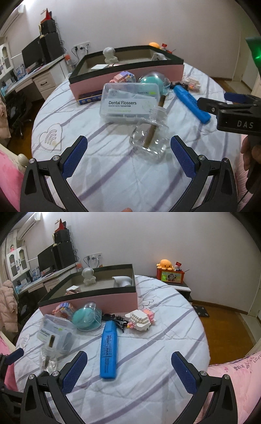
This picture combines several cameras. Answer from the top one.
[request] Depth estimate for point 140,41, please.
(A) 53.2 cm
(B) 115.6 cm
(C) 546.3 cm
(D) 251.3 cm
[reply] B
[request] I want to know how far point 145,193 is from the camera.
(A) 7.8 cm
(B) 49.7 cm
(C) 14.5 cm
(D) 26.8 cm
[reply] A
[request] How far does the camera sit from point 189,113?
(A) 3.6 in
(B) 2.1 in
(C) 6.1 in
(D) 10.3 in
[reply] C
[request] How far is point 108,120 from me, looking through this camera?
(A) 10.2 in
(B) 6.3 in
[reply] B
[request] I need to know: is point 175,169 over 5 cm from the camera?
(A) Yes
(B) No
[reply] A
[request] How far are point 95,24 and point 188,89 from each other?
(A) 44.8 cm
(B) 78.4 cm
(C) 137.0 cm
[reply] C
